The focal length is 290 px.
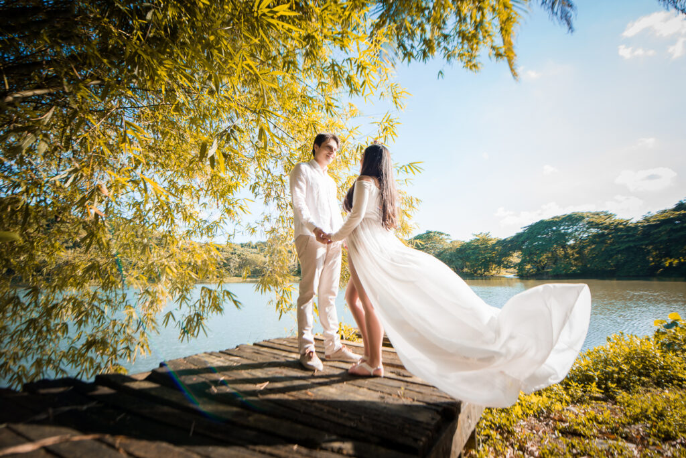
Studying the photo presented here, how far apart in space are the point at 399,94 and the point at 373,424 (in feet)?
9.46

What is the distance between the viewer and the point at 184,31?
161 centimetres

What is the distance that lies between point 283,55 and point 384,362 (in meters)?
2.33

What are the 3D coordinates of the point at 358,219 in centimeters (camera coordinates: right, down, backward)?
(9, -6, -168)

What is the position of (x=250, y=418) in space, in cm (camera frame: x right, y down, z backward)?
(-37, 76, -117)

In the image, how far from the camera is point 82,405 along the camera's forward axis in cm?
118

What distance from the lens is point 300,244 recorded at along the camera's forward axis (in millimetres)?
1916

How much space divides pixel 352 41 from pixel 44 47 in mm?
1950

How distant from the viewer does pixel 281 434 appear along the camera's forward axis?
3.46ft

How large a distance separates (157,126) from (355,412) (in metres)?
2.25

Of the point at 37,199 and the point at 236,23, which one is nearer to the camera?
the point at 236,23

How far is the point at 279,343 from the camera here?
2.47 meters

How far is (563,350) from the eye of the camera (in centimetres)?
127

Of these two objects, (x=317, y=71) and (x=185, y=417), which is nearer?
(x=185, y=417)

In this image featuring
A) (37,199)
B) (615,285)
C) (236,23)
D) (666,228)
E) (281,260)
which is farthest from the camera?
(666,228)

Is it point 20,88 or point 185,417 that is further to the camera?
point 20,88

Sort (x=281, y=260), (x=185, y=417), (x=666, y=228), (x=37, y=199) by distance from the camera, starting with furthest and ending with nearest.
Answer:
(x=666, y=228) > (x=281, y=260) > (x=37, y=199) > (x=185, y=417)

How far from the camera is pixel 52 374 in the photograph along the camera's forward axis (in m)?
2.75

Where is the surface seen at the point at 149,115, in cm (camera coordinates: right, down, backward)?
(-140, -82, -210)

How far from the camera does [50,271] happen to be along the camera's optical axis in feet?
7.54

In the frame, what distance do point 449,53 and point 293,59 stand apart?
1.21 m

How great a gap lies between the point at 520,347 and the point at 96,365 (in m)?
2.86

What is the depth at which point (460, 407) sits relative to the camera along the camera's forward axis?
137 cm
